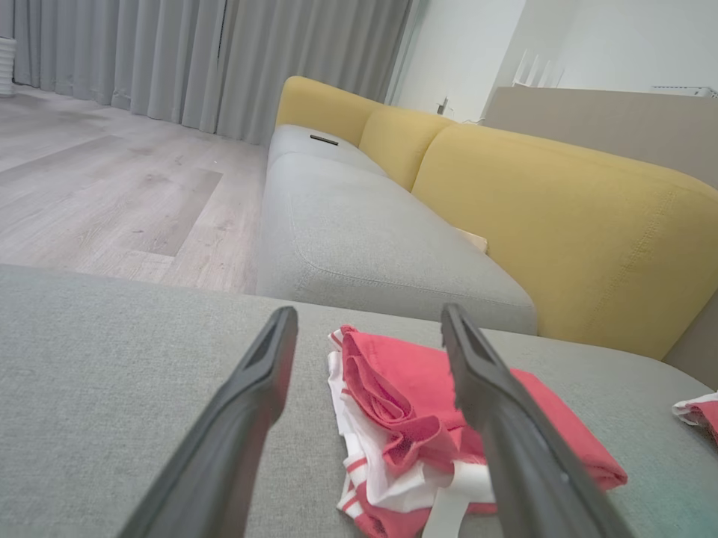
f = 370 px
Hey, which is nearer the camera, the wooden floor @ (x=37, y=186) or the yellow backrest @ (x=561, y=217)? the yellow backrest
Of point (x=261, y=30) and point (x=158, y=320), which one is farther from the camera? point (x=261, y=30)
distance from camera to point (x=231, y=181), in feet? approximately 7.1 feet
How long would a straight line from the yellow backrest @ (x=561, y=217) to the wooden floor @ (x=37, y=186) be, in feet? approximately 5.7 feet
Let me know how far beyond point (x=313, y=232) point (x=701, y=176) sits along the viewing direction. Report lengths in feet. approximately 0.4 feet
